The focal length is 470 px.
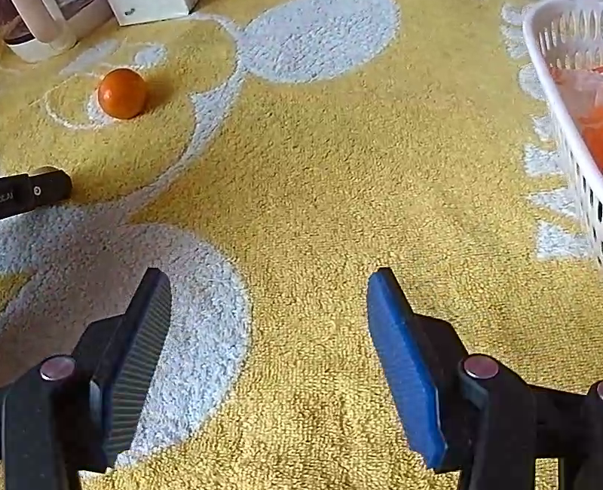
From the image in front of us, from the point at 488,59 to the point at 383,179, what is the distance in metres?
0.130

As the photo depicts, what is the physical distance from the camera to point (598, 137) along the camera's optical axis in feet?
0.474

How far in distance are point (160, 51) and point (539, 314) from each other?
34.8 centimetres

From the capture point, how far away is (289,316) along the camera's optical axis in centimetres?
19.8

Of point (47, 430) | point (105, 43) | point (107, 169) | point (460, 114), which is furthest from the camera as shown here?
point (105, 43)

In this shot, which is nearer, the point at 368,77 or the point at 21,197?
the point at 21,197

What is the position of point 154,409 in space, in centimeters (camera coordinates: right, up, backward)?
(-5.9, -7.1, -18.0)

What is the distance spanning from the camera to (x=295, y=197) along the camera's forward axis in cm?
23.9

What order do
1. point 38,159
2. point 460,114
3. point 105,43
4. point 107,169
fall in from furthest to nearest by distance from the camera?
1. point 105,43
2. point 38,159
3. point 107,169
4. point 460,114

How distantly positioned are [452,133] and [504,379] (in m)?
0.191

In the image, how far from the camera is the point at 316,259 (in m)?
0.213

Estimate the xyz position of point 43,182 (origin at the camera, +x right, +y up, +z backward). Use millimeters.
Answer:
(-153, 33, -243)

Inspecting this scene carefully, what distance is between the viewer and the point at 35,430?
0.063 meters

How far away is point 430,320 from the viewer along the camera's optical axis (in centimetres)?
10.1

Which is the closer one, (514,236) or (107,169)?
(514,236)

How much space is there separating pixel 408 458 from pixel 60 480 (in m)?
0.126

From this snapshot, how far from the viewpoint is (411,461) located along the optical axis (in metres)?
0.150

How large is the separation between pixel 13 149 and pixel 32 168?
0.158ft

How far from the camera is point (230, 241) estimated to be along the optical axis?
0.756 ft

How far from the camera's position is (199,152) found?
278 mm

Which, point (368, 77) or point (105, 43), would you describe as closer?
point (368, 77)

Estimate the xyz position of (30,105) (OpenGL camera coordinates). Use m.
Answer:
(-0.251, 0.122, -0.362)

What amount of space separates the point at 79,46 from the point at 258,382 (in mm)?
438
